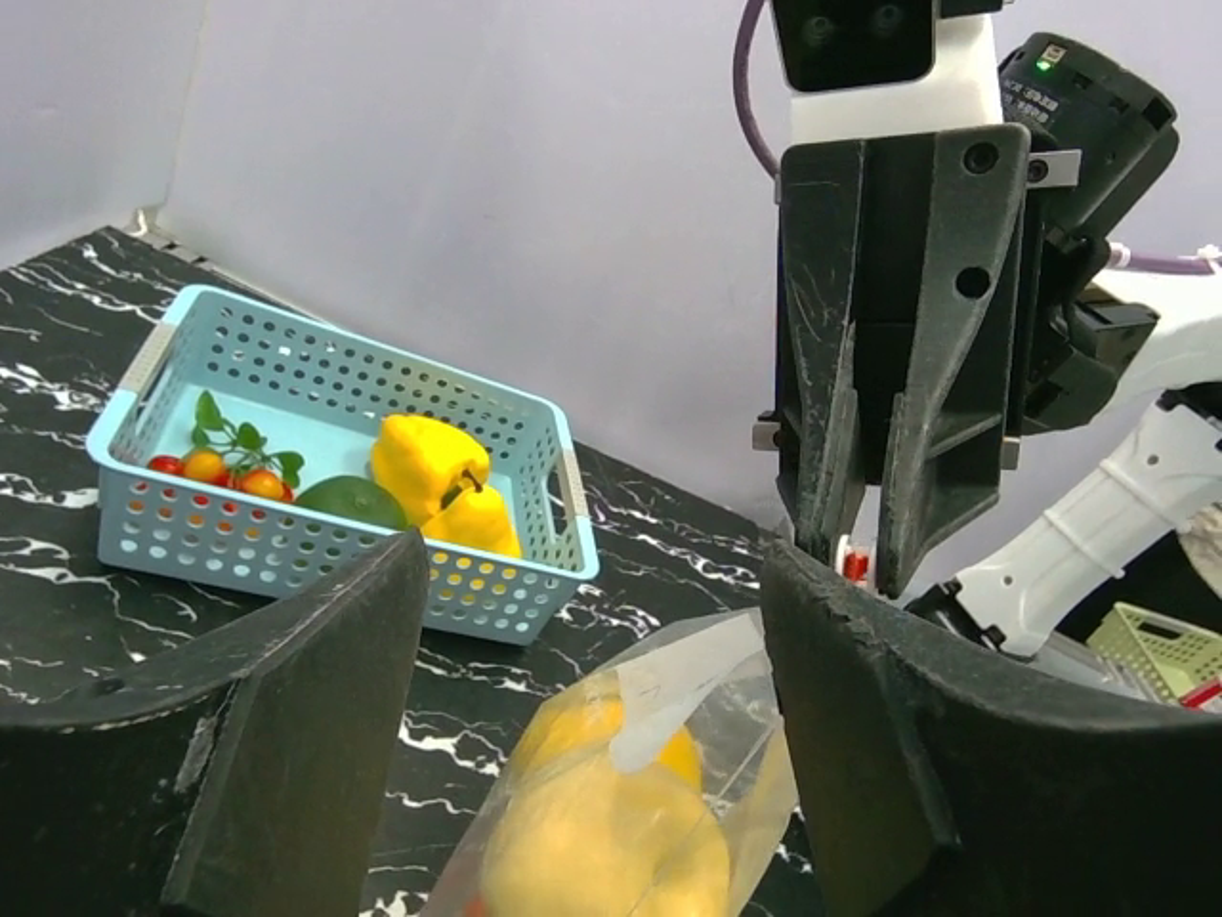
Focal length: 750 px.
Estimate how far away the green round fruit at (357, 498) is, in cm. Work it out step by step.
Physical span ≈ 5.8 cm
Edge pixels: (309, 487), (402, 510)
Span in the image = sqrt((402 - 309)^2 + (510 - 487)^2) = 96 px
Depth = focal length * physical span / span in the image = 750 * 5.8 / 96 = 45.3 cm
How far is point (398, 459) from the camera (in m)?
0.54
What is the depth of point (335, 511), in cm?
45.2
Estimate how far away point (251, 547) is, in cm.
41.8
